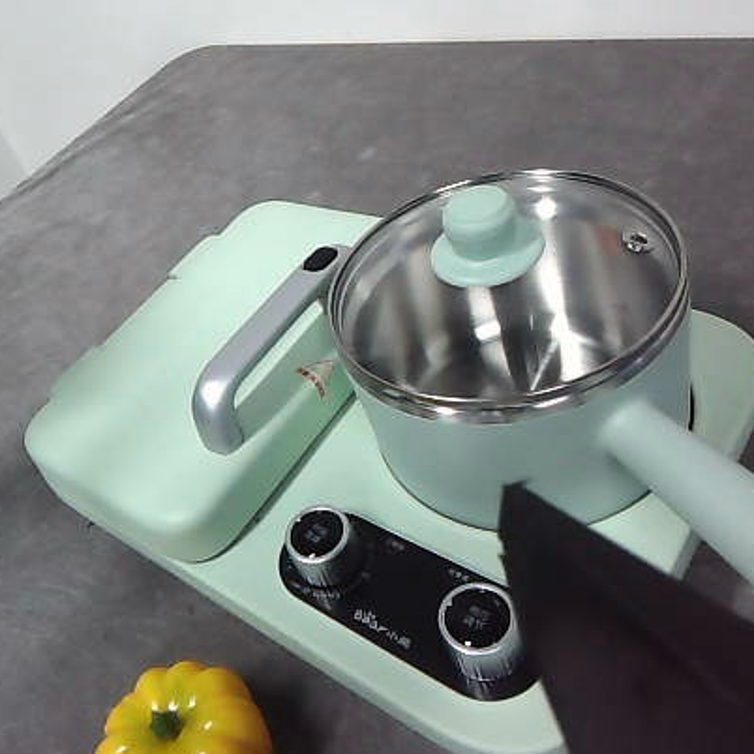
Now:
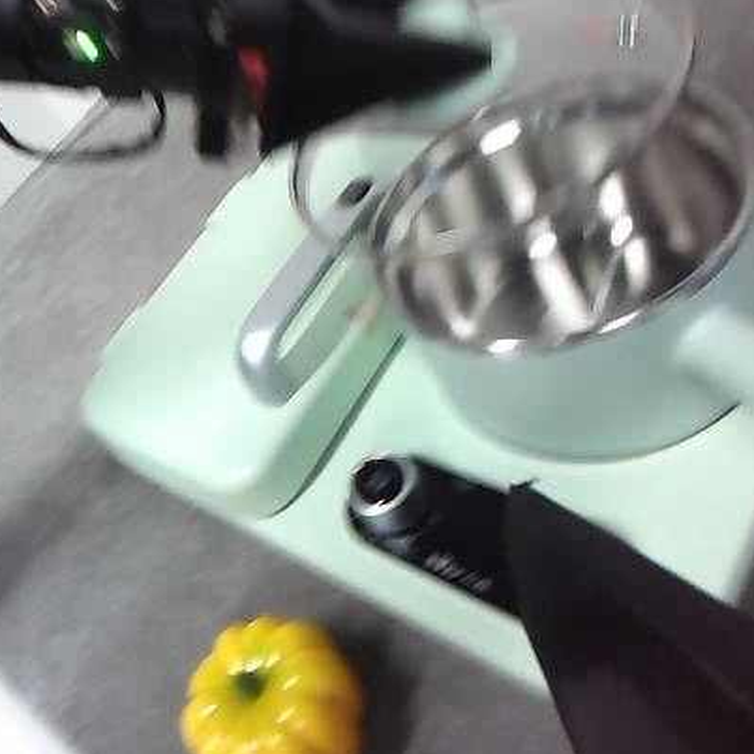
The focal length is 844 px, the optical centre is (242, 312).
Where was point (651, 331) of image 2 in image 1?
[580, 413]
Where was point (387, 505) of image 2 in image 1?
[322, 557]
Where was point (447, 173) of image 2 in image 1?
[412, 247]
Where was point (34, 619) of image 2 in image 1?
out of view
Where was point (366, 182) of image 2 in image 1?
[332, 250]
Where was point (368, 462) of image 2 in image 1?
[309, 513]
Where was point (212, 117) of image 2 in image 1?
moved
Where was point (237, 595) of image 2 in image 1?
[158, 642]
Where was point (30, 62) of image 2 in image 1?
moved
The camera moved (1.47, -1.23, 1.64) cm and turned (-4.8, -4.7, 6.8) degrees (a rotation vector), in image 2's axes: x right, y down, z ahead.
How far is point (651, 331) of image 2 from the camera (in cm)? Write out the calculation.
Same point in image 1: (580, 413)
Lens distortion: small
With the camera's turn undone = (580, 413) rotated by (4.8, 4.7, -6.8) degrees = (667, 298)
Disparity in y = 298 - 331 = -33 px
Pixels from centre = 298 - 312 = -14 px
Depth = (focal length * move down - pixels from centre * move ahead) / disparity = (844 * (-1.23) - (-14) * 1.64) / (-33) = (-1038.12 - (-22.96)) / (-33) = -1015.16 / (-33) = 30.8 cm
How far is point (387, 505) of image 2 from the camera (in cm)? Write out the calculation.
Same point in image 1: (322, 557)
Lens distortion: small
With the camera's turn undone = (322, 557) rotated by (4.8, 4.7, -6.8) degrees = (414, 470)
Disparity in y = 470 - 505 = -35 px
Pixels from centre = 470 - 312 = 158 px
Depth = (focal length * move down - pixels from centre * move ahead) / disparity = (844 * (-1.23) - 158 * 1.64) / (-35) = (-1038.12 - 259.12) / (-35) = -1297.24 / (-35) = 37.1 cm
